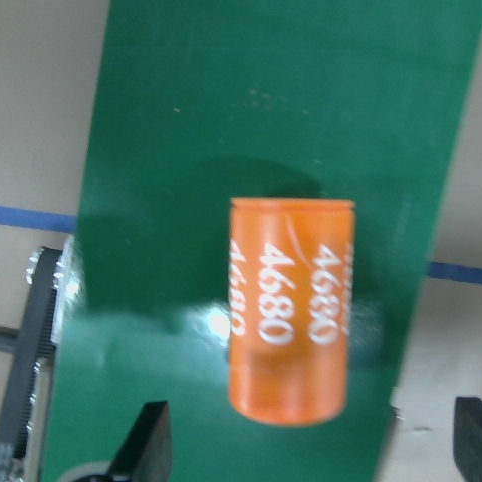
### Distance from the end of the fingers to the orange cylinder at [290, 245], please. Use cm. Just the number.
5.7

